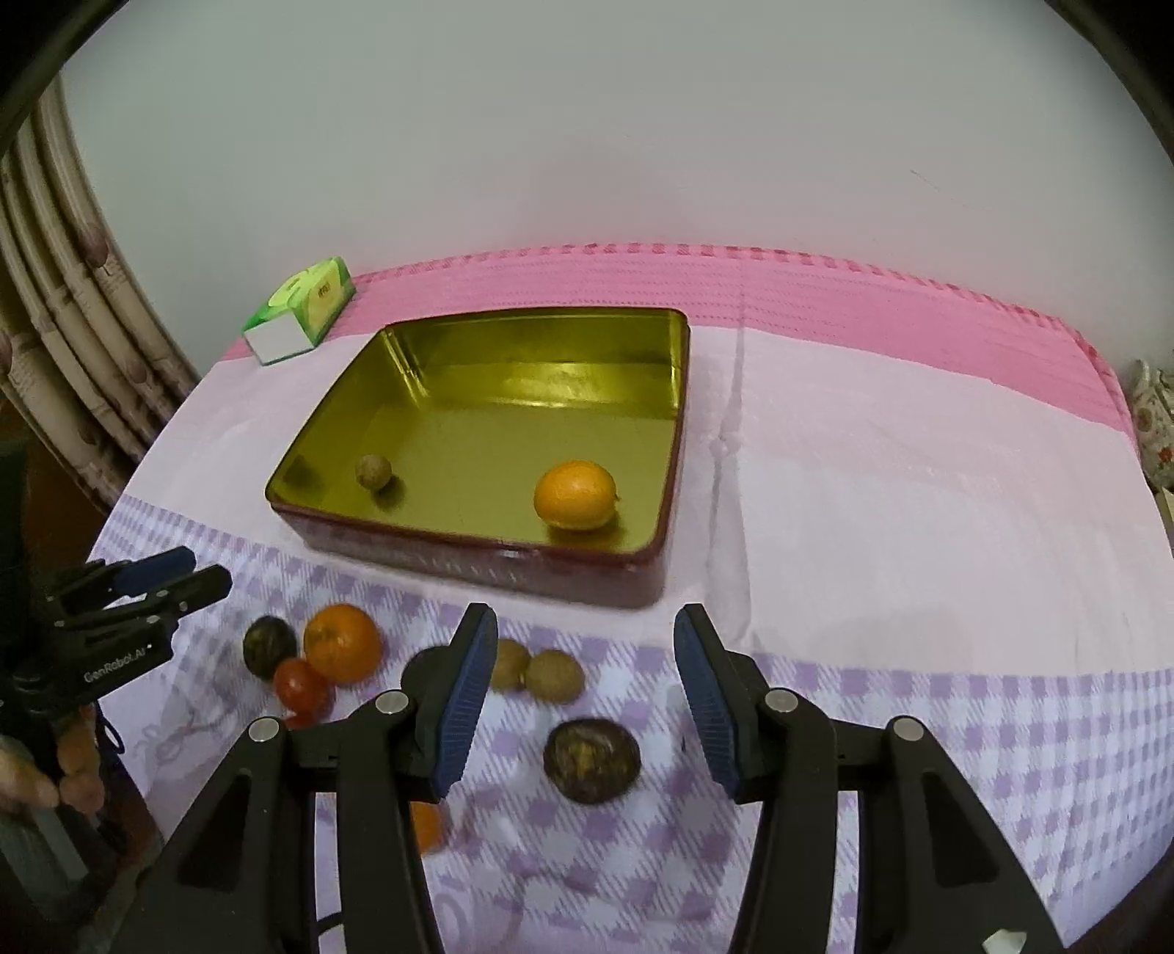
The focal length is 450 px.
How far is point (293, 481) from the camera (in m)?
0.25
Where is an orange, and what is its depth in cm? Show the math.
Position in the image: (577, 494)
Opposite edges: (533, 495), (618, 497)
Size in the image = √((618 - 533)² + (497 - 495)²) = 85 px
Actual size ≈ 4.1 cm
Distance = focal length × actual size / size in the image = 450 × 4.1 / 85 = 21.7 cm
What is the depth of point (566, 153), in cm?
36.1
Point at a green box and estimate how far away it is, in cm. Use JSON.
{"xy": [303, 309], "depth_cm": 39.7}
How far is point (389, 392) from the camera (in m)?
0.33
